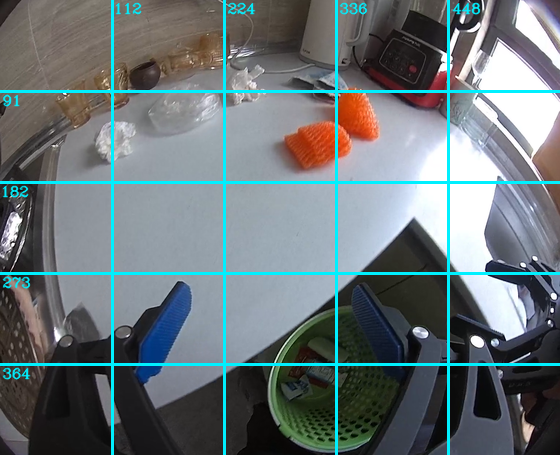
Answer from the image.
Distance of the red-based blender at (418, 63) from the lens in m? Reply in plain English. Close to 0.368 meters.
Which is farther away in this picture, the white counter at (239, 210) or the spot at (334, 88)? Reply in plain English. Looks like the spot at (334, 88).
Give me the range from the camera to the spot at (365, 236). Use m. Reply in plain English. 0.237 meters from the camera.
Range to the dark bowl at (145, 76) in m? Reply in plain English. That's 0.337 meters.
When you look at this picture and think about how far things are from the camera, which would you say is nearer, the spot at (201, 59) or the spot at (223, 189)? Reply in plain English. Should be the spot at (223, 189).
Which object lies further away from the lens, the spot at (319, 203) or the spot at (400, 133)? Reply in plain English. The farther one is the spot at (400, 133).
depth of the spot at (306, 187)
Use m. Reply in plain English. Estimated at 0.261 meters.
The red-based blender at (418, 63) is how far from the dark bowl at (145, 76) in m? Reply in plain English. That's roughly 0.638 meters.
